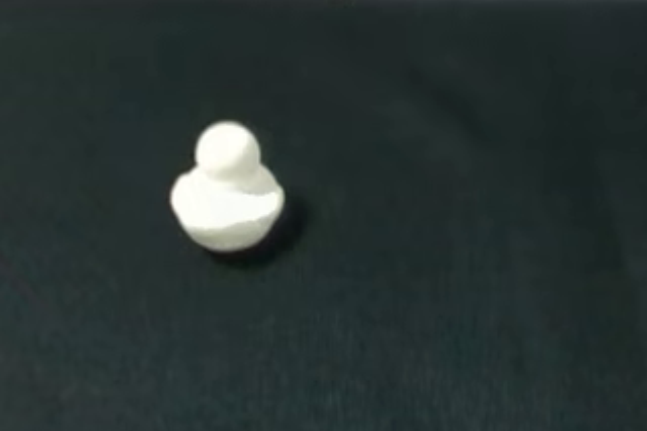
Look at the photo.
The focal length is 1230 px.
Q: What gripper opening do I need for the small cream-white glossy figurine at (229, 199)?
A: Roughly 42 mm
